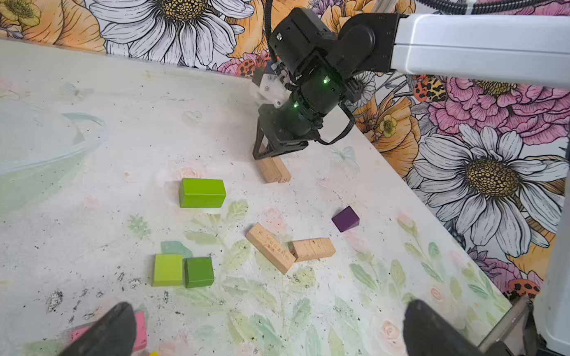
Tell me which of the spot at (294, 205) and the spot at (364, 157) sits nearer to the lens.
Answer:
the spot at (294, 205)
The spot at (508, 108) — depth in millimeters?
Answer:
approximately 637 mm
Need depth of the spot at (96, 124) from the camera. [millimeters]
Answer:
approximately 416 mm
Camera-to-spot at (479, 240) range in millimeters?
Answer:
approximately 706 mm
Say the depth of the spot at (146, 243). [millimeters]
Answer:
approximately 337 mm
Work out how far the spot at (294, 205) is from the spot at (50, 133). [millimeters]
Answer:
approximately 383 mm
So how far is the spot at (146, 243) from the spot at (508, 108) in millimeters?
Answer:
approximately 765 mm
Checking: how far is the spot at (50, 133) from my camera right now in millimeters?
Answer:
approximately 369 mm
